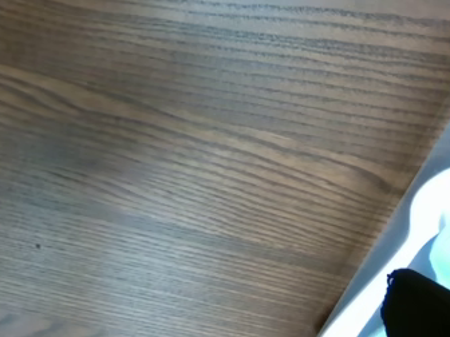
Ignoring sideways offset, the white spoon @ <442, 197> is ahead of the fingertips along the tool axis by 15.3cm.
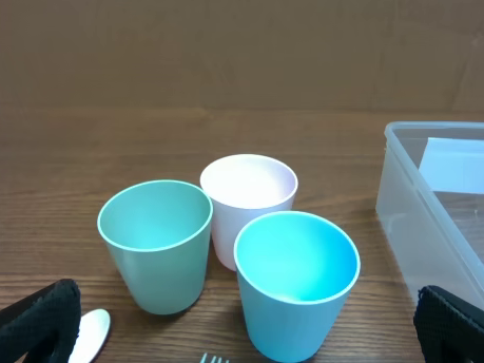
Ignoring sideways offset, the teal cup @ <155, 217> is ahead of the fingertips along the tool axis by 16.7cm.
